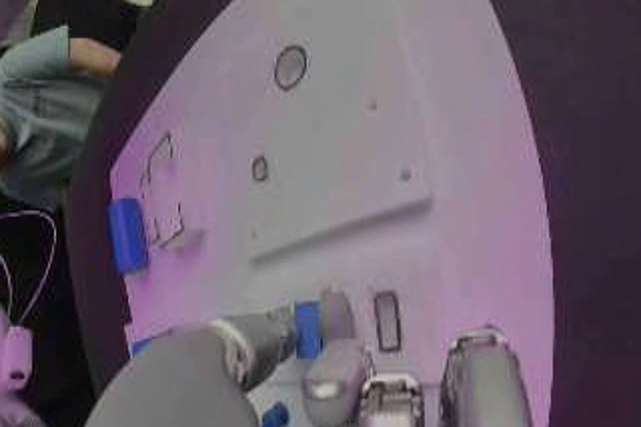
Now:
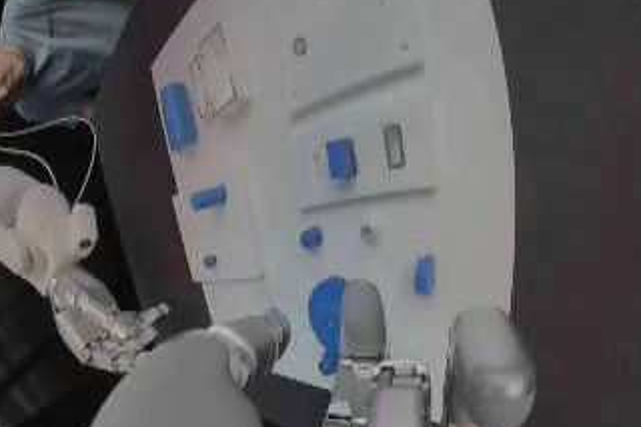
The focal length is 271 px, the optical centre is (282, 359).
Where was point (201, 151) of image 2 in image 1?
[152, 284]
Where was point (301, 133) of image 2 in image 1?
[264, 285]
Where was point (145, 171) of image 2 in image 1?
[102, 286]
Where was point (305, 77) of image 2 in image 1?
[268, 211]
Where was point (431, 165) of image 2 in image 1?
[437, 353]
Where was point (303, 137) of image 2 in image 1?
[266, 290]
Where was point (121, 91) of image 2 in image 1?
[85, 190]
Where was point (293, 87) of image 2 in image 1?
[253, 224]
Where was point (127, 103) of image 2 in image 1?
[89, 205]
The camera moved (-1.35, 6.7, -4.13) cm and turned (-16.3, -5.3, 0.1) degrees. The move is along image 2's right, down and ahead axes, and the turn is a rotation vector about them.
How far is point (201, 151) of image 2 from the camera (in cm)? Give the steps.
Match in image 1: (152, 284)
Lens distortion: too large to triangulate
Depth by eye ≈ 28.0 cm
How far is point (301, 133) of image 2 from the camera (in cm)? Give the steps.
Match in image 1: (264, 285)
Lens distortion: too large to triangulate
Depth by eye ≈ 19.8 cm
